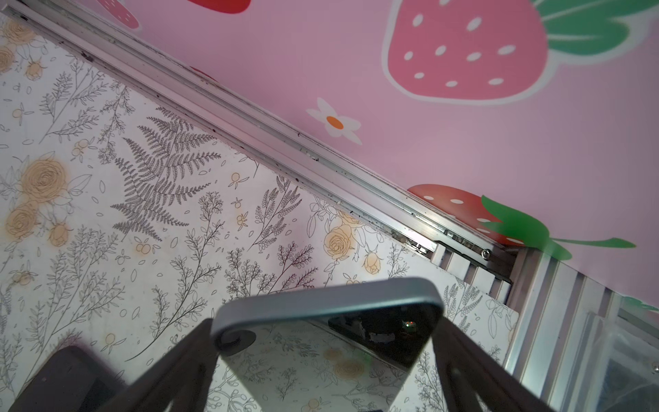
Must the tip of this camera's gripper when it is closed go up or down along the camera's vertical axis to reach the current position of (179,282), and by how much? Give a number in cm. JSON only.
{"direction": "down", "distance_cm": 2.1}

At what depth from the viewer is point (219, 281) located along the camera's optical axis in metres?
0.224

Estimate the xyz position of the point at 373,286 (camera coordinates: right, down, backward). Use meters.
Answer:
(0.014, 0.023, -0.068)

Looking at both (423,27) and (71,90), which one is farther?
(71,90)

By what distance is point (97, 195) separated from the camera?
0.761 feet

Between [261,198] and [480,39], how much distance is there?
20.3 cm

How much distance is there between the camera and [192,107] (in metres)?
0.266

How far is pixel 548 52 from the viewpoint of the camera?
0.085 m

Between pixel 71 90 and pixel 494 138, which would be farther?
pixel 71 90

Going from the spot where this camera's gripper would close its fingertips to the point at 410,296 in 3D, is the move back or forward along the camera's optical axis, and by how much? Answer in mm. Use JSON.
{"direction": "back", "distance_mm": 30}

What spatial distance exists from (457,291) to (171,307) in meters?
0.278

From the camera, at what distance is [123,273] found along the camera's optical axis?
22.1 cm

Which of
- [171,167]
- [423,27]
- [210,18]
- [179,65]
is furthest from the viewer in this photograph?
[179,65]

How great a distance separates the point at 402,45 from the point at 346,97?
0.219 feet

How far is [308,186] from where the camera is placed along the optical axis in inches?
9.88

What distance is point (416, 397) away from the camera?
216 mm

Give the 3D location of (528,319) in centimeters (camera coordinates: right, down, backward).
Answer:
(20.1, 10.9, -22.8)

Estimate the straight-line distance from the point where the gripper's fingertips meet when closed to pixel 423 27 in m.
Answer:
0.129

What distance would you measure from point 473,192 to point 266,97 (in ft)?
0.743

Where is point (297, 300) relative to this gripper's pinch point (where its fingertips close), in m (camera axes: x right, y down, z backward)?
(-0.009, -0.024, 0.028)

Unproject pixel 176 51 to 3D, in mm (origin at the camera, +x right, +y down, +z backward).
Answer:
(-175, -165, -270)

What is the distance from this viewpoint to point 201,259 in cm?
22.7

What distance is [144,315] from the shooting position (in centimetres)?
21.6

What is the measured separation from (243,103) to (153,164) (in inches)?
4.62

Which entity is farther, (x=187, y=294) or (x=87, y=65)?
(x=87, y=65)

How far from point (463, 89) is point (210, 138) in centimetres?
23.2

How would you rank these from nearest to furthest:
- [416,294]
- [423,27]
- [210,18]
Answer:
[416,294]
[423,27]
[210,18]
